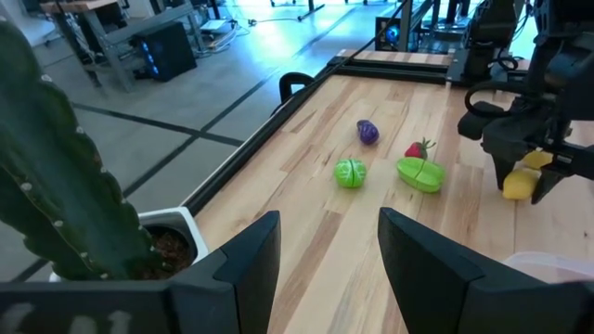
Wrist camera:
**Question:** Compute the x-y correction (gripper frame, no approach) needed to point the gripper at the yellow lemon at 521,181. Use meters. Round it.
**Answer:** Go 0.29 meters right and 0.10 meters down.

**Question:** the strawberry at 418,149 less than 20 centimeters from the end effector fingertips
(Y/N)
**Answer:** N

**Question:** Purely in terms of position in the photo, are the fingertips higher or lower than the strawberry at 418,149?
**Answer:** The fingertips are lower in the photo.

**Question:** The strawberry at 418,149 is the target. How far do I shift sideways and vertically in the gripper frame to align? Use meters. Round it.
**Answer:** The gripper should go 0.19 meters right and 0.09 meters down.

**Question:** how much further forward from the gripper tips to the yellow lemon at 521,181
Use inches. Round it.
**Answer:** 11 inches forward.

